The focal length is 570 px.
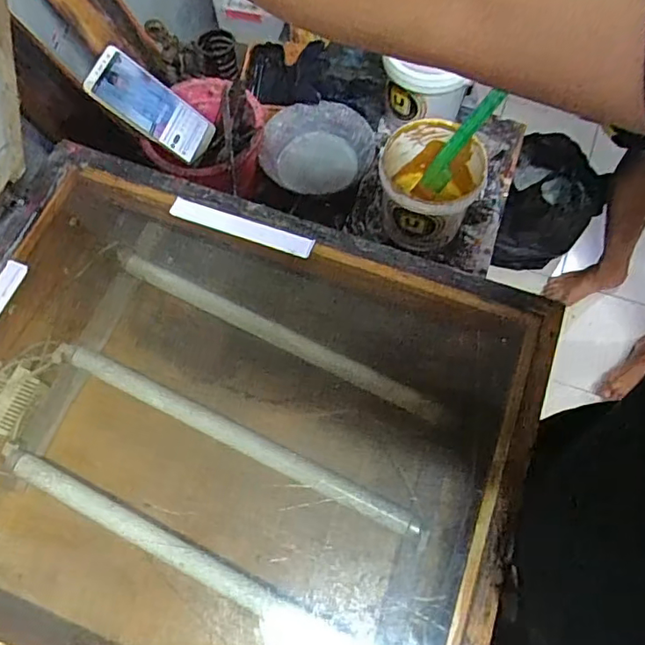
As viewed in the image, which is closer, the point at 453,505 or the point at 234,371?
the point at 453,505

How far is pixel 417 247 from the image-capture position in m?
0.745

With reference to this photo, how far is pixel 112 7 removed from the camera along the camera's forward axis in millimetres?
762

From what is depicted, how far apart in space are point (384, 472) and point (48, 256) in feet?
1.606

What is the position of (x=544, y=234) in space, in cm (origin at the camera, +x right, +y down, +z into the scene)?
(56.6, -22.5, 144.6)

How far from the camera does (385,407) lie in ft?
2.055

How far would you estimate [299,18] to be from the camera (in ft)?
0.829

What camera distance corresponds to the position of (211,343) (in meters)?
0.684

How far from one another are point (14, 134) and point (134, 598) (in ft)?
1.571

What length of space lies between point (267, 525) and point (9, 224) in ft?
1.415

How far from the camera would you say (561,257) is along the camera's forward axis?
4.864 ft

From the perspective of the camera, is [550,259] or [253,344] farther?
[550,259]

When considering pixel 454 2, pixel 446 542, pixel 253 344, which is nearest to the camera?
pixel 454 2

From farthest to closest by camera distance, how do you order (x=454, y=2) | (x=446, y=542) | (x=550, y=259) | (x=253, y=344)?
(x=550, y=259), (x=253, y=344), (x=446, y=542), (x=454, y=2)

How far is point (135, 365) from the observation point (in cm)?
69.2

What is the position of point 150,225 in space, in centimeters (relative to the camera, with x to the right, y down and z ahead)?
(-22.3, -12.6, 73.5)

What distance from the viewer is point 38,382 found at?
643 millimetres

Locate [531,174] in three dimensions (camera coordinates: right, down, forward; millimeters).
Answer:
(543, -385, 1474)

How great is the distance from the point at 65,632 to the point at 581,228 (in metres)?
1.348

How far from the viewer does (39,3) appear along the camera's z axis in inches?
27.86

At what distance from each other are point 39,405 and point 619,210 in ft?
4.314

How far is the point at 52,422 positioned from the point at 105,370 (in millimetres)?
87

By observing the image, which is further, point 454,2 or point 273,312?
point 273,312
